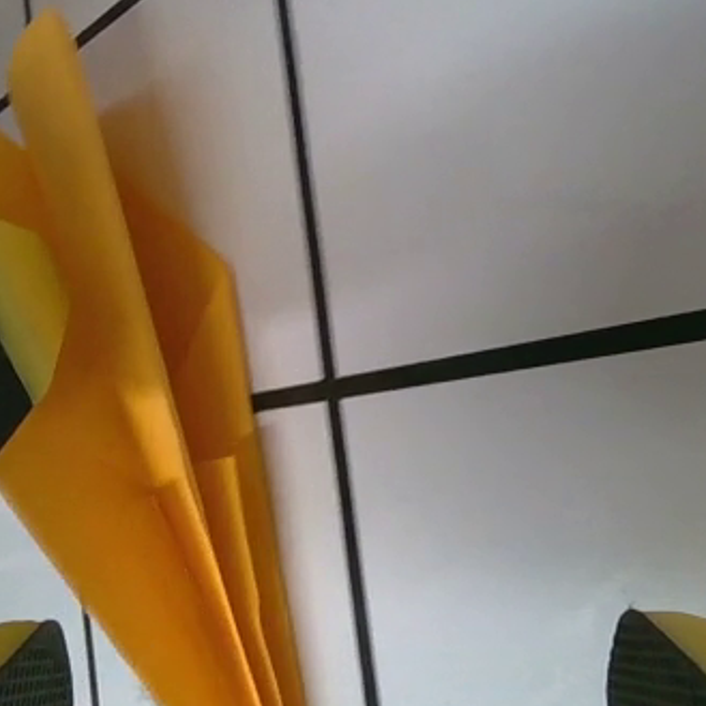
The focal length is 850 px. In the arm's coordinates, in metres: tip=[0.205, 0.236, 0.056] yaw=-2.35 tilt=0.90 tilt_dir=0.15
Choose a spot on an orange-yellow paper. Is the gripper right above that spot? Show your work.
Orange-yellow paper: at (134, 468)
Spot straight below the gripper: (563, 581)
Offset right in the picture ≈ -0.093 m
Offset up in the picture ≈ 0.012 m
Picture right, in the arm's axes = (cos(yaw), sin(yaw)) = (cos(-2.35), sin(-2.35)) = (-0.703, -0.711)
Picture up, in the arm's axes = (-sin(yaw), cos(yaw)) = (0.711, -0.703)
Move = offset right · picture right + offset up · picture up = -0.093 · (-0.703, -0.711) + 0.012 · (0.711, -0.703) = (0.074, 0.058) m
New position = tip + move = (0.205, 0.236) + (0.074, 0.058) = (0.279, 0.294) m
Length of the move = √(0.074² + 0.058²) = 0.094 m
Lined up (within 0.02 m)? 0.094 ≥ 0.02, so no
